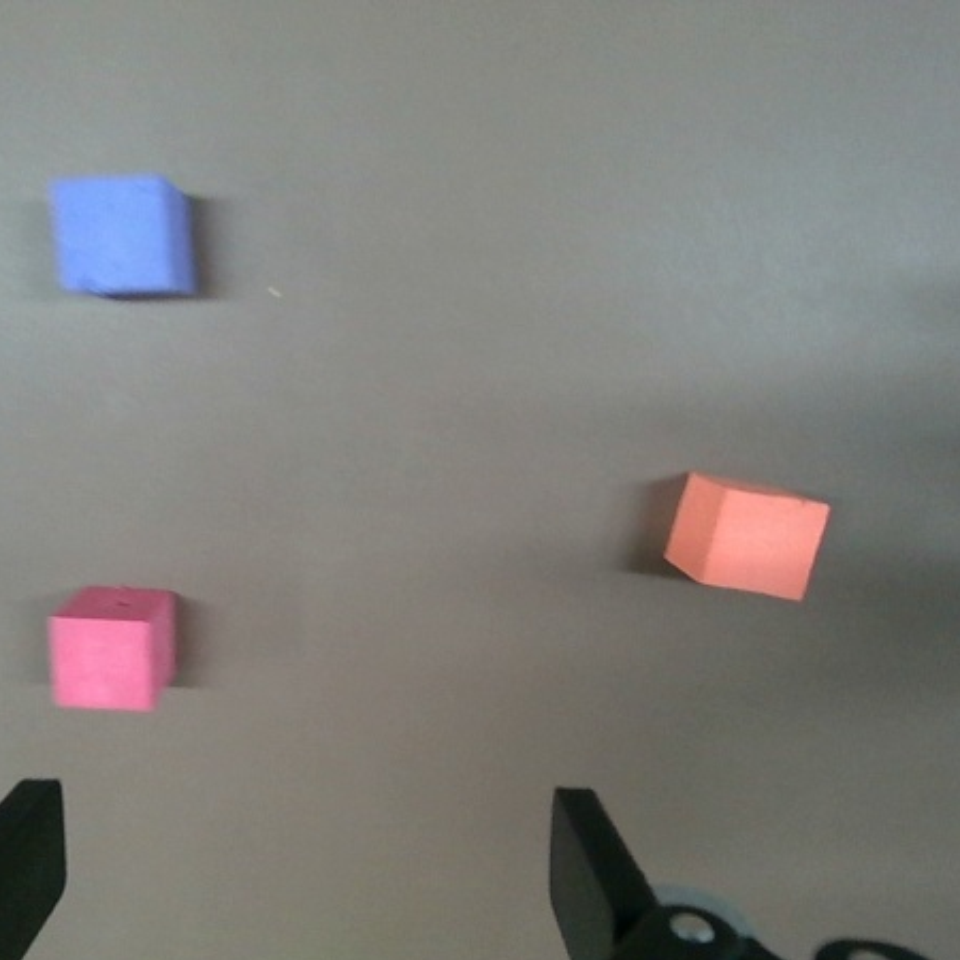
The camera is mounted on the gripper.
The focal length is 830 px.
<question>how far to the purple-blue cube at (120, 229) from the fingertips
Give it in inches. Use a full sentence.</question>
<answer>Measured from the fingertips, the purple-blue cube at (120, 229) is 14.8 inches away.</answer>
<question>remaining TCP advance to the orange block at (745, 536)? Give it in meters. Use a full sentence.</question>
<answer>For the fingertips to be even with the orange block at (745, 536), the arm must advance 0.320 meters.</answer>
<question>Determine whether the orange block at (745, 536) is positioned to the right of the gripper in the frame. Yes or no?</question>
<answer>Yes.</answer>
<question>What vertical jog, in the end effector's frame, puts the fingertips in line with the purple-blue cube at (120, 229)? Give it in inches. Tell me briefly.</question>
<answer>It's 7.6 inches up in the gripper's frame.</answer>
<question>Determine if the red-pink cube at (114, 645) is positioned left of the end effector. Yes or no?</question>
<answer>Yes.</answer>
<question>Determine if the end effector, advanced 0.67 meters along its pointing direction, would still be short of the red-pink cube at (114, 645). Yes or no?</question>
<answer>No.</answer>
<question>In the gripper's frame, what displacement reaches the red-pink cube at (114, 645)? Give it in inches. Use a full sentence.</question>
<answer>It's 5.5 inches left, 1.7 inches down and 13.1 inches forward in the gripper's frame.</answer>
